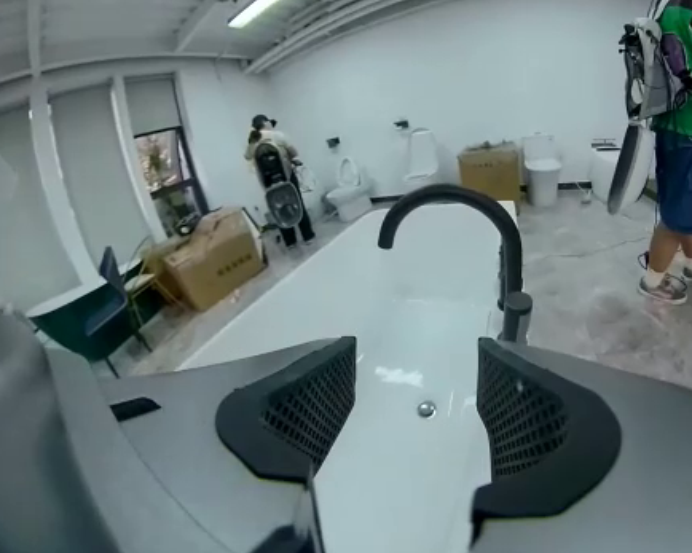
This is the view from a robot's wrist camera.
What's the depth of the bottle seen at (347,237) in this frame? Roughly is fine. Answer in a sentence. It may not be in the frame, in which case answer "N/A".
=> N/A
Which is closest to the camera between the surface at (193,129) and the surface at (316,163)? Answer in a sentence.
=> The surface at (193,129) is in front.
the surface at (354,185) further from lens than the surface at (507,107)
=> yes
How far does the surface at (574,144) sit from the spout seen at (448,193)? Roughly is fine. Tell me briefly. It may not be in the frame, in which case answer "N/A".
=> Close to 303 centimeters.
